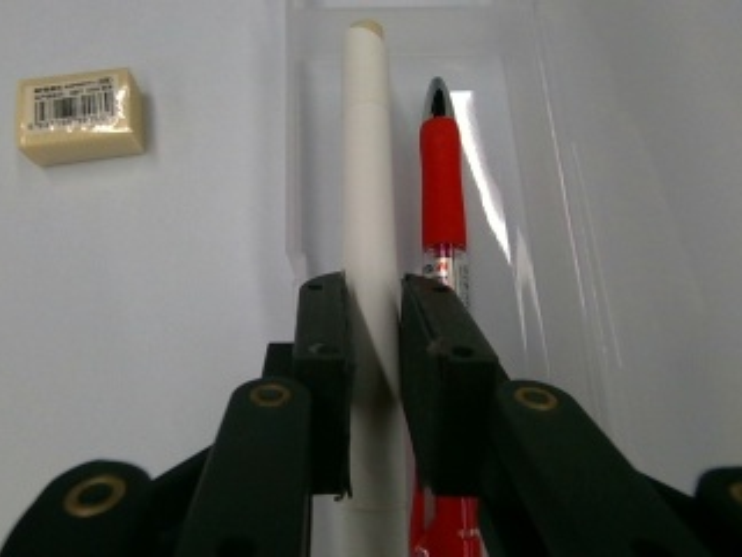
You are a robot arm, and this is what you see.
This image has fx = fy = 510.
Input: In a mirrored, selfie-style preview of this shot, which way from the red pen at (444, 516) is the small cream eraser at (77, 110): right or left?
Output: Right
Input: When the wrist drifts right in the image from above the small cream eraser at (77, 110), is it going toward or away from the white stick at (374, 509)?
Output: Toward
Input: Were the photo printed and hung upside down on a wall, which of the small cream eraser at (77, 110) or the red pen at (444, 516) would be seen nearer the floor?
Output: The small cream eraser
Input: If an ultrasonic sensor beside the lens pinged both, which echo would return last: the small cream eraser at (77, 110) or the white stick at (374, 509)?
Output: The small cream eraser
